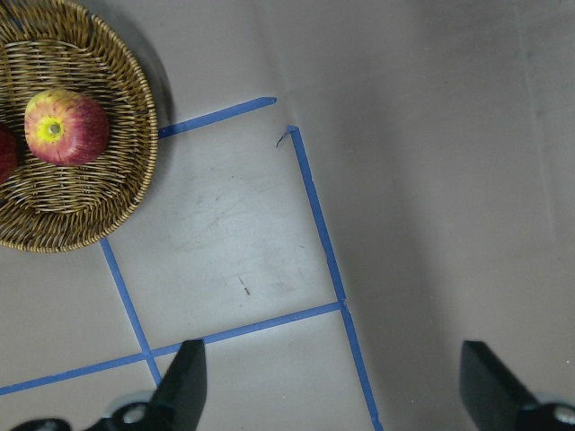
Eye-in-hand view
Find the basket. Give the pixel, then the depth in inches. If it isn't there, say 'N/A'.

90,206, 16.8 in

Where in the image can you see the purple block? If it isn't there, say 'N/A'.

N/A

